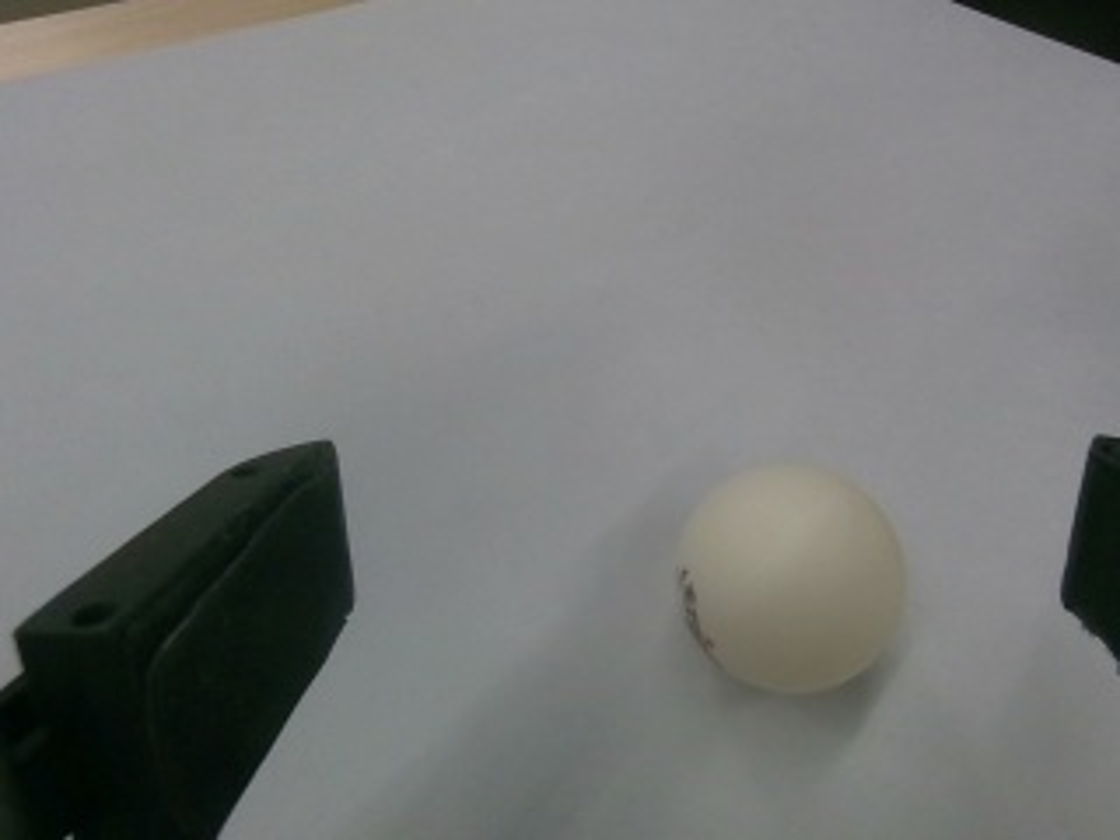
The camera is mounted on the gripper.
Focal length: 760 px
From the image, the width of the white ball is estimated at 3.9 centimeters.
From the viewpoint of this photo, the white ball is 12.2 centimeters away.
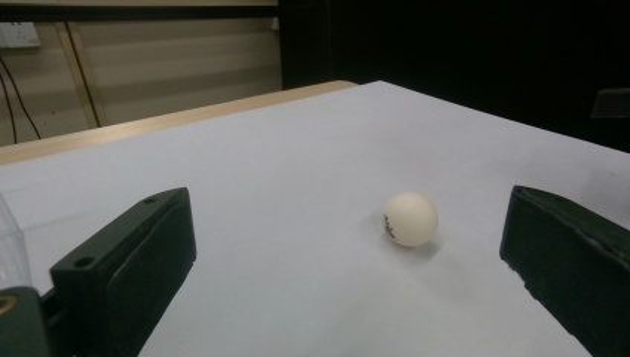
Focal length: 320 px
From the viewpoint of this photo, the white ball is 22.3 centimeters away.
